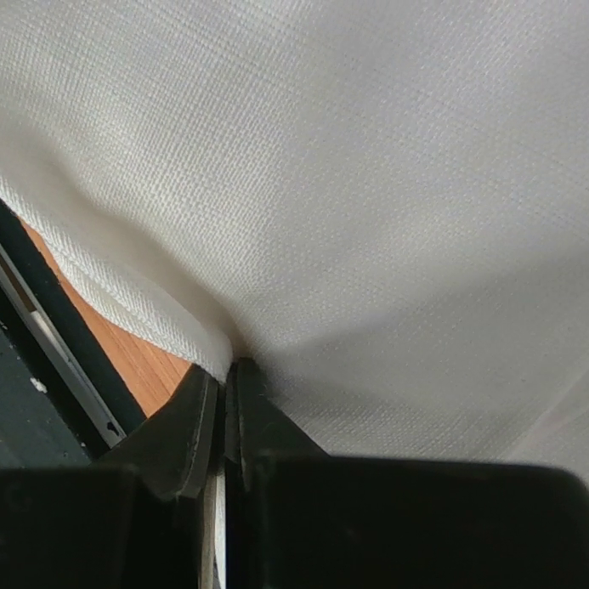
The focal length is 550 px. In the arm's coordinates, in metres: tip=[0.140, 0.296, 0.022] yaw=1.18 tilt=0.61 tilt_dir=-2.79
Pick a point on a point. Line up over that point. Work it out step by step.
Point: pixel (228, 382)
Spot straight below the gripper: (229, 355)
Offset right in the image: about 0.014 m
Offset up in the image: about 0.012 m, after correcting for the viewing angle (in raw pixels, the point is below the landing spot)
Image right, in the arm's axes = (cos(yaw), sin(yaw)) = (cos(1.18), sin(1.18)) = (0.381, 0.925)
Image up, in the arm's axes = (-sin(yaw), cos(yaw)) = (-0.925, 0.381)
Move = offset right * image right + offset up * image up = 0.014 * (0.381, 0.925) + 0.012 * (-0.925, 0.381) = (-0.006, 0.018) m
Target = tip + move = (0.140, 0.296) + (-0.006, 0.018) = (0.134, 0.314) m
Length of the move = sqrt((-0.006)^2 + 0.018^2) = 0.019 m
Lined up before the move (within 0.02 m)? 0.019 < 0.02, so yes
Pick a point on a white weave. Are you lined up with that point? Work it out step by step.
White weave: pixel (399, 190)
Spot straight below the gripper: (229, 355)
Offset right in the image: about 0.042 m
Offset up in the image: about 0.053 m
Image right, in the arm's axes = (cos(yaw), sin(yaw)) = (cos(1.18), sin(1.18)) = (0.381, 0.925)
Image up, in the arm's axes = (-sin(yaw), cos(yaw)) = (-0.925, 0.381)
Move = offset right * image right + offset up * image up = 0.042 * (0.381, 0.925) + 0.053 * (-0.925, 0.381) = (-0.033, 0.059) m
Target = tip + move = (0.140, 0.296) + (-0.033, 0.059) = (0.107, 0.355) m
Length of the move = sqrt((-0.033)^2 + 0.059^2) = 0.068 m
Lined up (within 0.02 m)? 0.068 >= 0.02, so no
